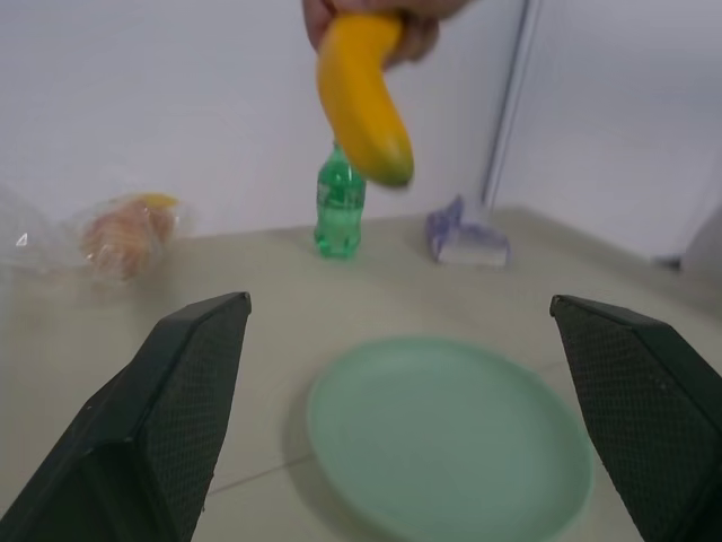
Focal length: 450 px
1. How far into the scene is the bottle at (337, 203), counting from the camera? I need it in centimeters. Answer in JSON.
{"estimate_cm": 56.9}
2. Tell me the distance from the viewpoint to pixel (208, 323). I need it in centimeters. Answer in JSON.
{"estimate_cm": 7.9}
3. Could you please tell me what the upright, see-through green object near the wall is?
It is a green plastic bottle.
4. How far away from the viewer does pixel (482, 258) sit? I need it in centimeters. Answer in JSON.
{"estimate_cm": 62.1}
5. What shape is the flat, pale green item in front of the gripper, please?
Round, like a disc.
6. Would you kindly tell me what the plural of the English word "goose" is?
Geese.
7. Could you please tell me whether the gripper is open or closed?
It's open.
